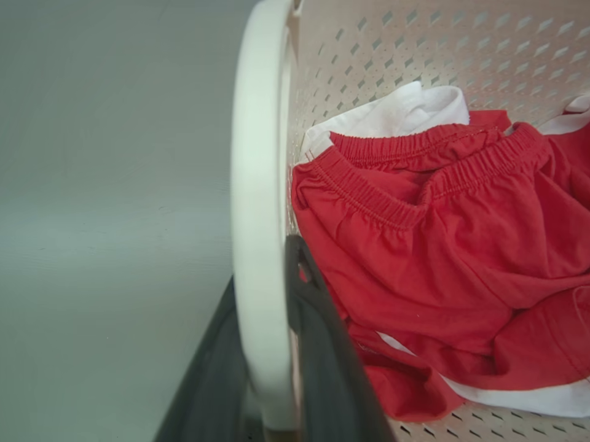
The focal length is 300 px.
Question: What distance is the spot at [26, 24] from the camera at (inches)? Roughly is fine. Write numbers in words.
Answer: fourteen inches

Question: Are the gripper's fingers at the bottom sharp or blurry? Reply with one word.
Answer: Blurry

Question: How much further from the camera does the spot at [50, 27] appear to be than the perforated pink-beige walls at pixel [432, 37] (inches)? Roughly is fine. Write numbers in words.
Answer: seven inches

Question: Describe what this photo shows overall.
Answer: A pale basket with small holes in its sides holds red clothing with gathered elastic waistbands, along with some white fabric. The basket's thick white rim runs down the middle of the view, with dark gripper fingers on either side of it near the bottom. To the left is a plain grey-green surface.

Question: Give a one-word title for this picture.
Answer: Laundry

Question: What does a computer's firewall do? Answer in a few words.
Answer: Filters network traffic

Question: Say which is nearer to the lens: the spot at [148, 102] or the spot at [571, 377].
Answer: the spot at [571, 377]

